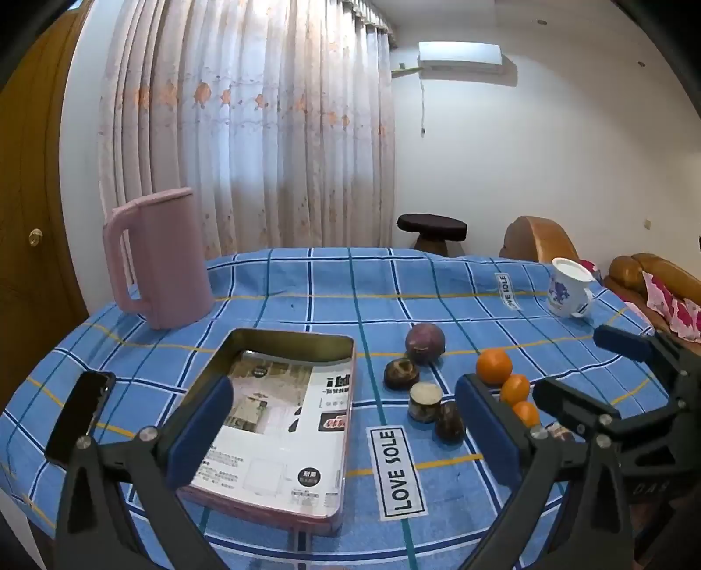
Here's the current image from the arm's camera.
From where the picture was taken, point <250, 294> is about 47.3 centimetres away.
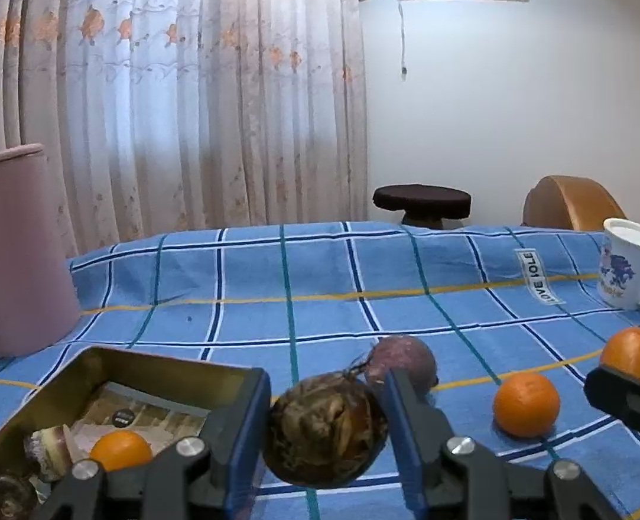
From where the picture was taken, point <154, 225> is about 118.4 centimetres away.
